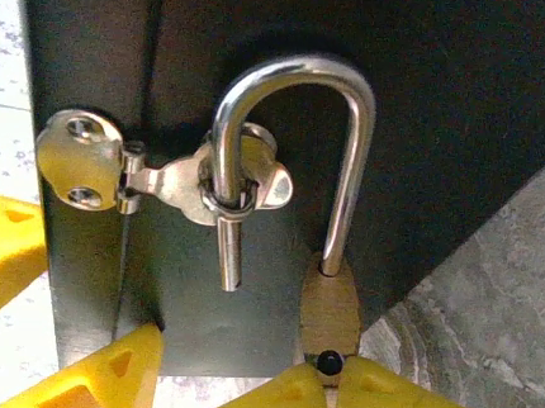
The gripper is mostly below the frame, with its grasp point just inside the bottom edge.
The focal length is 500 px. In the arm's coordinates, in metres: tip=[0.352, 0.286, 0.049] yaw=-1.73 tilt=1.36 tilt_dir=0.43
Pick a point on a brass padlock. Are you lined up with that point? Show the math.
Brass padlock: at (330, 303)
Spot straight below the gripper: (470, 397)
Gap right in the picture ≈ 0.000 m
Gap up in the picture ≈ 0.017 m
Picture right, in the arm's axes = (cos(yaw), sin(yaw)) = (cos(-1.73), sin(-1.73)) = (-0.159, -0.987)
Picture up, in the arm's axes = (-sin(yaw), cos(yaw)) = (0.987, -0.159)
Move = gap right * picture right + gap up * picture up = 0.000 * (-0.159, -0.987) + 0.017 * (0.987, -0.159) = (0.017, -0.003) m
Target = tip + move = (0.352, 0.286) + (0.017, -0.003) = (0.369, 0.283) m
Distance to move = sqrt(0.017^2 + (-0.003)^2) = 0.017 m
Lined up (within 0.02 m)? 0.017 < 0.02, so yes
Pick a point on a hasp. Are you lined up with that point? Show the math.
Hasp: at (159, 185)
Spot straight below the gripper: (470, 397)
Gap right in the picture ≈ 0.017 m, ignoring height (the point only appears left of the landing spot because of the viewpoint)
Gap up in the picture ≈ 0.029 m
Picture right, in the arm's axes = (cos(yaw), sin(yaw)) = (cos(-1.73), sin(-1.73)) = (-0.159, -0.987)
Picture up, in the arm's axes = (-sin(yaw), cos(yaw)) = (0.987, -0.159)
Move = gap right * picture right + gap up * picture up = 0.017 * (-0.159, -0.987) + 0.029 * (0.987, -0.159) = (0.026, -0.021) m
Target = tip + move = (0.352, 0.286) + (0.026, -0.021) = (0.378, 0.265) m
Distance to move = sqrt(0.026^2 + (-0.021)^2) = 0.033 m
Lined up (within 0.02 m)? 0.033 >= 0.02, so no
